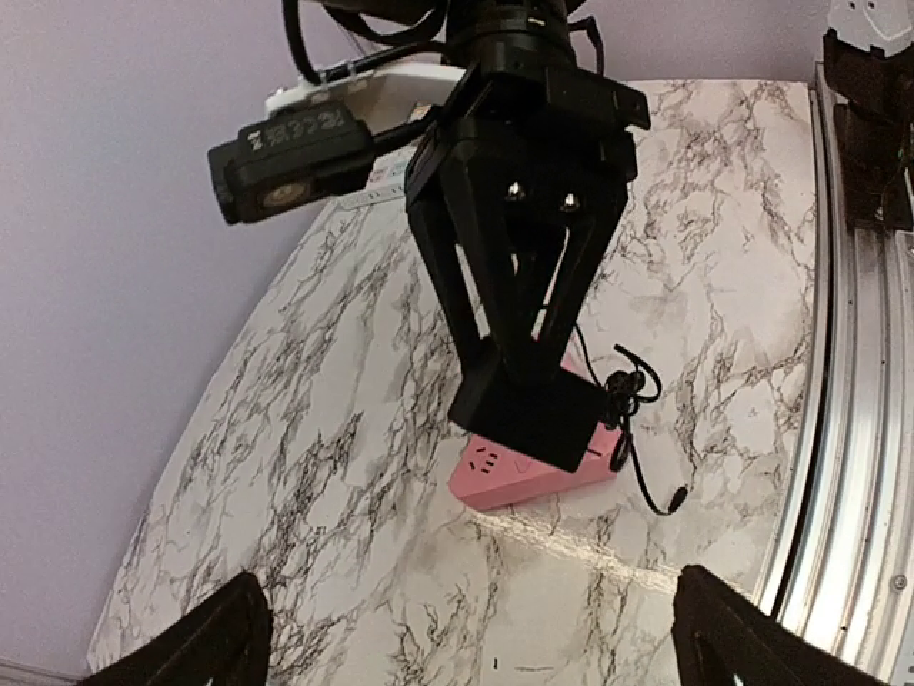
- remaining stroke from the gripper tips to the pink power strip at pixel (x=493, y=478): 208 mm
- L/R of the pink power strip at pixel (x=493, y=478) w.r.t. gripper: Right
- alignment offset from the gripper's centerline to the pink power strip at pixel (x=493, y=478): Right: 18 mm and down: 135 mm
